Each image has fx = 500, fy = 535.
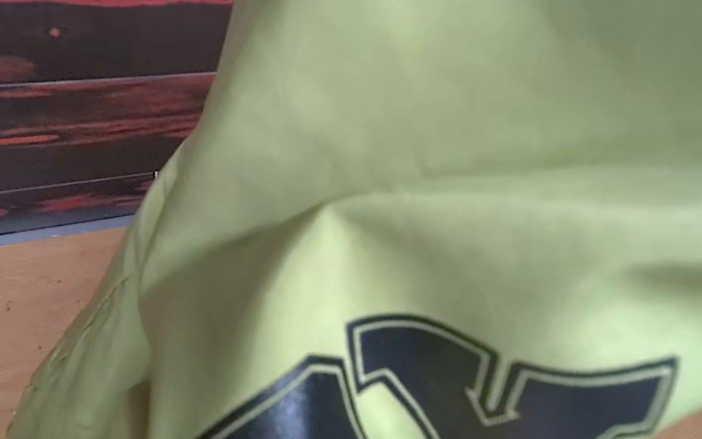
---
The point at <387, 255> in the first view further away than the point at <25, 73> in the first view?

No.

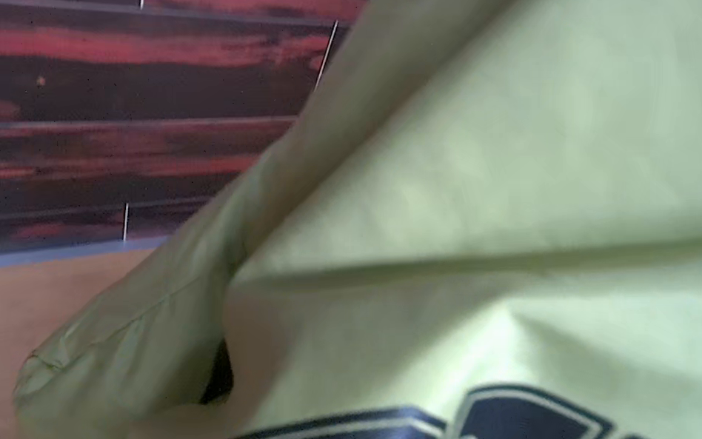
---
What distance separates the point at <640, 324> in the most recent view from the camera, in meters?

The point at <640, 324> in the most recent view is at a depth of 0.067 m.

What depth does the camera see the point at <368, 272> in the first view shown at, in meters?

Seen from the camera, the point at <368, 272> in the first view shown lies at a depth of 0.071 m.

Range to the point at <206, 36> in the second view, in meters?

From the lens, the point at <206, 36> in the second view is about 0.516 m away.

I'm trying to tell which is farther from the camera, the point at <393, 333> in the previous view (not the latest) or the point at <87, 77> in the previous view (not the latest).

When the point at <393, 333> in the previous view (not the latest) and the point at <87, 77> in the previous view (not the latest) are compared by camera distance, the farther is the point at <87, 77> in the previous view (not the latest).

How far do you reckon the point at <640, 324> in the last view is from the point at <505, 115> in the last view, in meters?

Taking depth into account, the point at <640, 324> in the last view and the point at <505, 115> in the last view are 0.028 m apart.

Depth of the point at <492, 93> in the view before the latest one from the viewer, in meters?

The point at <492, 93> in the view before the latest one is at a depth of 0.071 m.

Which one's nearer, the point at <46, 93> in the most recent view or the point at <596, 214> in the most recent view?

Of the point at <46, 93> in the most recent view and the point at <596, 214> in the most recent view, the lower depth value goes to the point at <596, 214> in the most recent view.

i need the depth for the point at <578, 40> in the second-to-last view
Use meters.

The distance from the camera to the point at <578, 40> in the second-to-last view comes out to 0.068 m.

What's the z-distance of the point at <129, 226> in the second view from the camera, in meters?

The camera is separated from the point at <129, 226> in the second view by 0.611 m.

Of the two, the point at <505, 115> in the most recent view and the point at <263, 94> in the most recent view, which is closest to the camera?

The point at <505, 115> in the most recent view and the point at <263, 94> in the most recent view differ in depth, and the closer of them is the point at <505, 115> in the most recent view.

